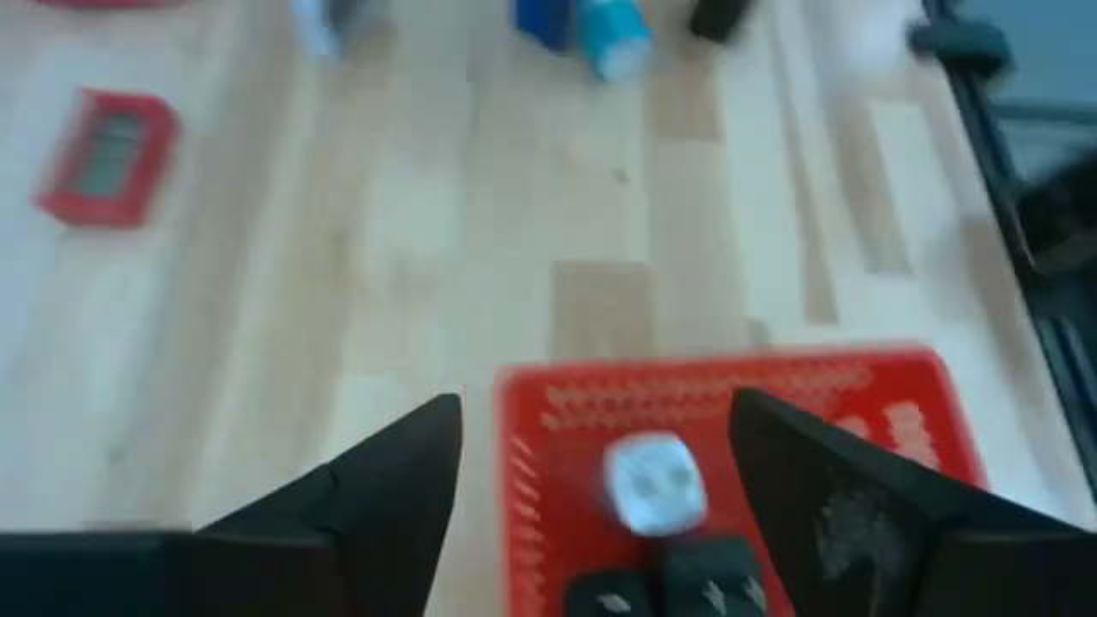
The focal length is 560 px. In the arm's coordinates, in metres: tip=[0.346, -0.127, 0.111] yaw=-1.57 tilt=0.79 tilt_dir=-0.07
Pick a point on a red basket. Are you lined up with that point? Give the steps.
Red basket: at (878, 393)
Going straight down, the gripper lands at: (558, 492)
Error right in the picture ≈ 0.117 m
Error up in the picture ≈ 0.032 m
Picture right, in the arm's axes = (cos(yaw), sin(yaw)) = (cos(-1.57), sin(-1.57)) = (0.001, -1.000)
Picture up, in the arm's axes = (-sin(yaw), cos(yaw)) = (1.000, 0.001)
Move = error right × picture right + error up × picture up = 0.117 × (0.001, -1.000) + 0.032 × (1.000, 0.001) = (0.032, -0.117) m
Target = tip + move = (0.346, -0.127) + (0.032, -0.117) = (0.378, -0.244) m
Distance to move = √(0.032² + (-0.117)²) = 0.121 m
Lined up (within 0.02 m)? 0.121 ≥ 0.02, so no
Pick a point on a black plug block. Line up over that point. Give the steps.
Black plug block: at (710, 566)
Going straight down, the gripper lands at: (558, 492)
Error right in the picture ≈ 0.045 m
Error up in the picture ≈ -0.027 m
Picture right, in the arm's axes = (cos(yaw), sin(yaw)) = (cos(-1.57), sin(-1.57)) = (0.001, -1.000)
Picture up, in the arm's axes = (-sin(yaw), cos(yaw)) = (1.000, 0.001)
Move = error right × picture right + error up × picture up = 0.045 × (0.001, -1.000) + (-0.027) × (1.000, 0.001) = (-0.027, -0.045) m
Target = tip + move = (0.346, -0.127) + (-0.027, -0.045) = (0.319, -0.172) m
Distance to move = √((-0.027)² + (-0.045)²) = 0.052 m
Lined up already (within 0.02 m)? 0.052 ≥ 0.02, so no
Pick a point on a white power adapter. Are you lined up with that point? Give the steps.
White power adapter: at (653, 473)
Going straight down, the gripper lands at: (558, 492)
Error right in the picture ≈ 0.029 m
Error up in the picture ≈ 0.002 m
Picture right, in the arm's axes = (cos(yaw), sin(yaw)) = (cos(-1.57), sin(-1.57)) = (0.001, -1.000)
Picture up, in the arm's axes = (-sin(yaw), cos(yaw)) = (1.000, 0.001)
Move = error right × picture right + error up × picture up = 0.029 × (0.001, -1.000) + 0.002 × (1.000, 0.001) = (0.002, -0.029) m
Target = tip + move = (0.346, -0.127) + (0.002, -0.029) = (0.348, -0.156) m
Distance to move = √(0.002² + (-0.029)²) = 0.029 m
Lined up (within 0.02 m)? 0.029 ≥ 0.02, so no
